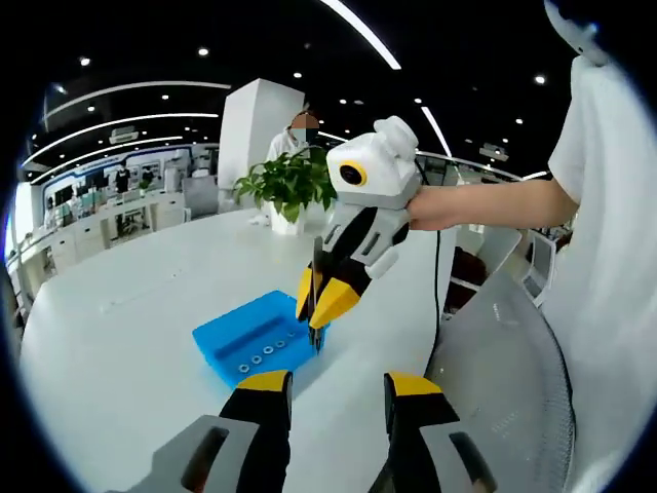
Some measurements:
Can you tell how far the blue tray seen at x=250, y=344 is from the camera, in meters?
about 0.304 meters
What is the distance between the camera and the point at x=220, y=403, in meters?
about 0.203 meters
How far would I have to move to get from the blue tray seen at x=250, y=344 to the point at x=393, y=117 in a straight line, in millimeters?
about 349 millimeters
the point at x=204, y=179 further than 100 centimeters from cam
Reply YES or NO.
YES
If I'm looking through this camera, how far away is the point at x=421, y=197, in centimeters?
about 20.2 centimeters
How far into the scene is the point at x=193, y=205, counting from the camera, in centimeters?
about 194.6 centimeters
